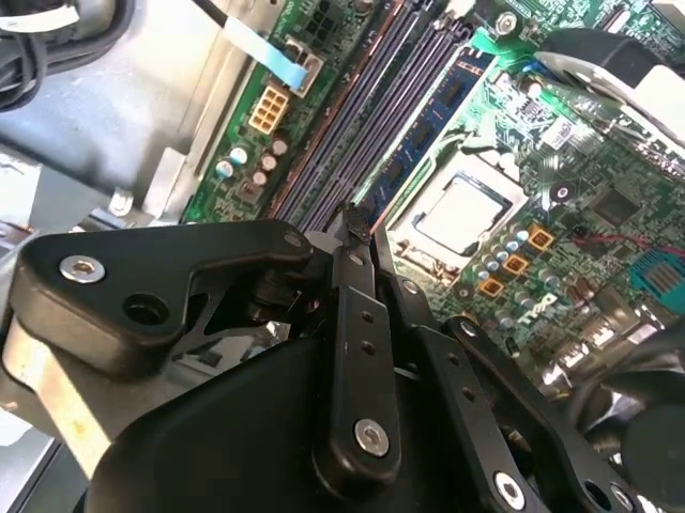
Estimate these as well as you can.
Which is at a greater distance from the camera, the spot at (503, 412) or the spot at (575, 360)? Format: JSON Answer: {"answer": "spot at (575, 360)"}
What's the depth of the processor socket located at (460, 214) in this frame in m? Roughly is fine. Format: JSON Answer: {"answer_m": 0.21}
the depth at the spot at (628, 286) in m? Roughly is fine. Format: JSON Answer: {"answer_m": 0.24}
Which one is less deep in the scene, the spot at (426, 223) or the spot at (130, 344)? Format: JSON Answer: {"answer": "spot at (130, 344)"}
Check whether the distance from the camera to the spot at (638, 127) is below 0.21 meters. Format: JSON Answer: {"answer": true}
